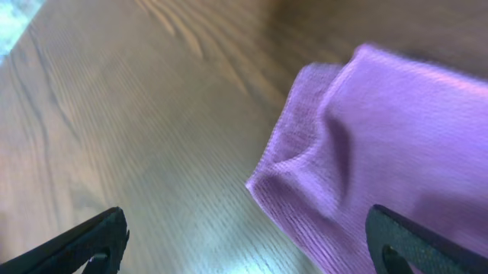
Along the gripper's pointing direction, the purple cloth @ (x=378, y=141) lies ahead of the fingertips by 56 mm.
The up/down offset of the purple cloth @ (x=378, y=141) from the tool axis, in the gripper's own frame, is 9 mm up.
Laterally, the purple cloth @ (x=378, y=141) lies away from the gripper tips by 78 mm to the right.
